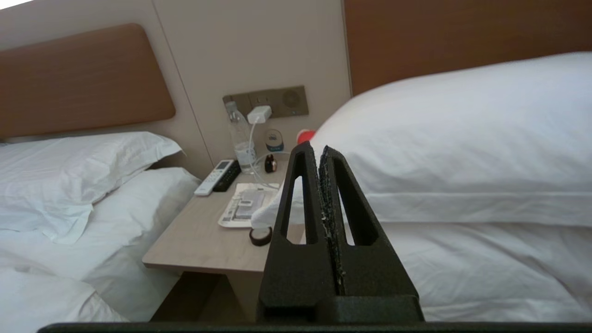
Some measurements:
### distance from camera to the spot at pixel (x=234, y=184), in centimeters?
Around 100.2 cm

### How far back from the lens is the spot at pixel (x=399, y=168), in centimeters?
Around 47.0 cm

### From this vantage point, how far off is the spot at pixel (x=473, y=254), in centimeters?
Around 46.0 cm

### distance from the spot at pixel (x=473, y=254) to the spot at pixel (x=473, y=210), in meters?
Around 0.077 m

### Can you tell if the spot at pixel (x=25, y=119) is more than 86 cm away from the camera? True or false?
True

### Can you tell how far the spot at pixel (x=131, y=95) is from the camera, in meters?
Around 1.025 m

